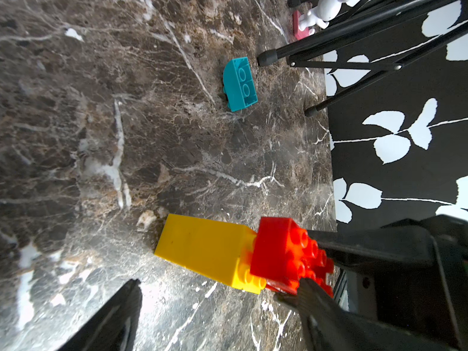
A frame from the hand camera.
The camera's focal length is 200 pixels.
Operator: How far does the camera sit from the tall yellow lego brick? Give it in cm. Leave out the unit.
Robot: 12.5
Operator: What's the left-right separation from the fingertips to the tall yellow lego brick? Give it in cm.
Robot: 0.5 left
